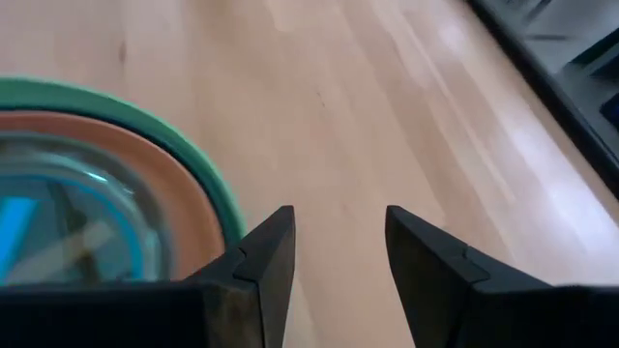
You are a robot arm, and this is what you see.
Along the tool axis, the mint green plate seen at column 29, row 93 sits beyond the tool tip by 8cm.
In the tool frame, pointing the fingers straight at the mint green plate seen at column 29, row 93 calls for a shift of 17cm left and 4cm up.
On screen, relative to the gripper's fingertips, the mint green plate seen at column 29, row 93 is higher.
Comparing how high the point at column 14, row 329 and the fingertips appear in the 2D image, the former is lower.
